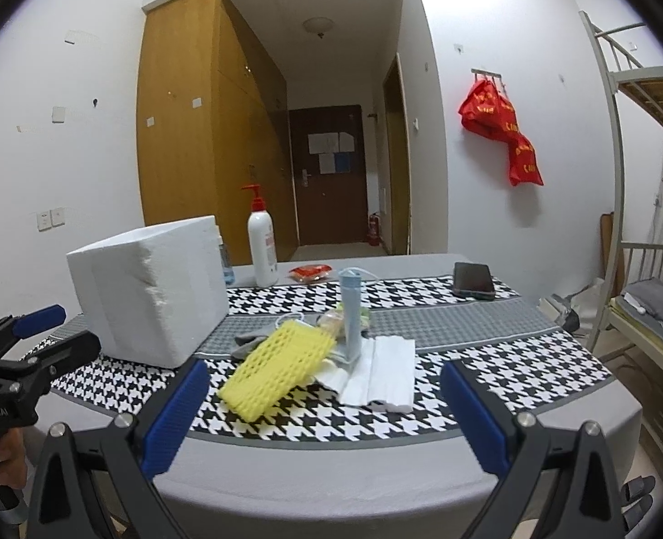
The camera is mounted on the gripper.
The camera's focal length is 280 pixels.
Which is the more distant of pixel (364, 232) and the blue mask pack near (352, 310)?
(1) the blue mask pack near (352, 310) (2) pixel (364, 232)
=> 2
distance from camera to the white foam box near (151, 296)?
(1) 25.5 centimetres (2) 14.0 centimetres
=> 1
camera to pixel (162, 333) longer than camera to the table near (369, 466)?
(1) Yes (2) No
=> 1
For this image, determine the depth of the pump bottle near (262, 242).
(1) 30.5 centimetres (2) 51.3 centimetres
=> 2
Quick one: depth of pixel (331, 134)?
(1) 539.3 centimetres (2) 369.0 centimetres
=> 2
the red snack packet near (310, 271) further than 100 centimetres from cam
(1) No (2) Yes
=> 1
